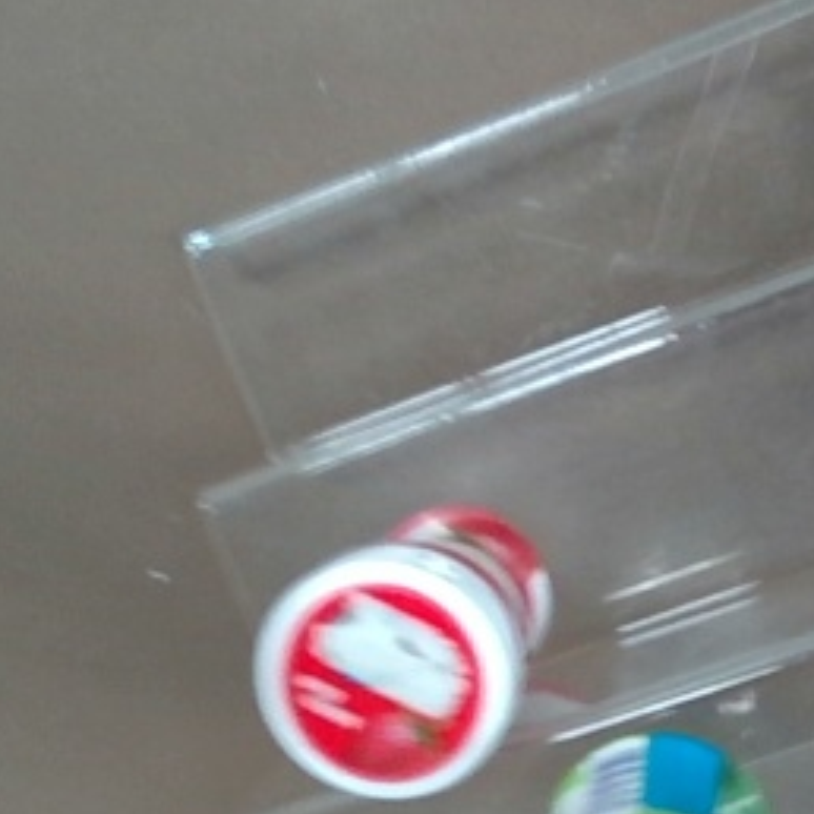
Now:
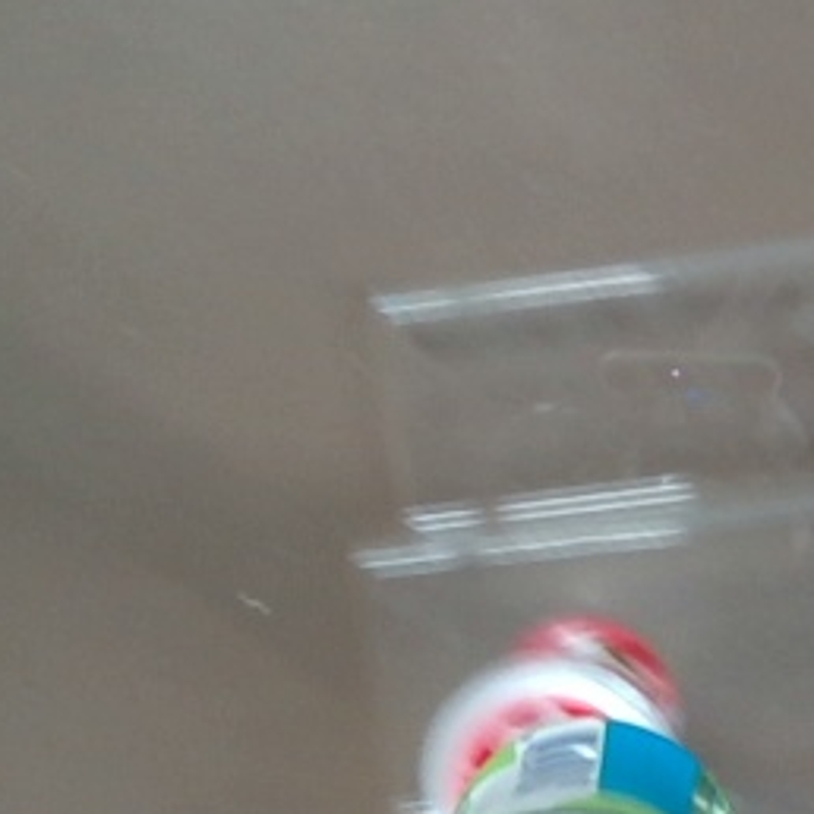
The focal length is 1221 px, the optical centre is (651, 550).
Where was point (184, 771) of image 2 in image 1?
[129, 755]
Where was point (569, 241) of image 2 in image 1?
[362, 130]
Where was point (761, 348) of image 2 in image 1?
[585, 193]
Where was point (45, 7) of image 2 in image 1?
out of view
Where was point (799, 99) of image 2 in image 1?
out of view
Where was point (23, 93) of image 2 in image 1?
out of view
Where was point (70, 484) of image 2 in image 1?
out of view
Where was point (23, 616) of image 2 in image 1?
out of view
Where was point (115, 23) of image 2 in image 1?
out of view
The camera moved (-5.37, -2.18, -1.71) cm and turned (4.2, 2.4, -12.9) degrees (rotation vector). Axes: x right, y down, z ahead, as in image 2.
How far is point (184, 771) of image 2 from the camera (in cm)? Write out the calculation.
Match in image 1: (129, 755)
Lens distortion: small
With the camera's turn undone = (129, 755) rotated by (-4.2, -2.4, 12.9) degrees = (17, 720)
Shift in x = 17 - 184 = -167 px
Pixels from centre = 17 - 651 = -634 px
Depth = (focal length · move right - pixels from centre · move ahead) / shift = (1221 · (-5.37) - (-634) · (-1.71)) / (-167) = (-6556.77 - 1084.14) / (-167) = -7640.91 / (-167) = 45.8 cm
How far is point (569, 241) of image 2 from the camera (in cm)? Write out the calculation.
Match in image 1: (362, 130)
Lens distortion: small
With the camera's turn undone = (362, 130) rotated by (-4.2, -2.4, 12.9) degrees = (406, 166)
Shift in x = 406 - 569 = -163 px
Pixels from centre = 406 - 651 = -245 px
Depth = (focal length · move right - pixels from centre · move ahead) / shift = (1221 · (-5.37) - (-245) · (-1.71)) / (-163) = (-6556.77 - 418.95) / (-163) = -6975.72 / (-163) = 42.8 cm
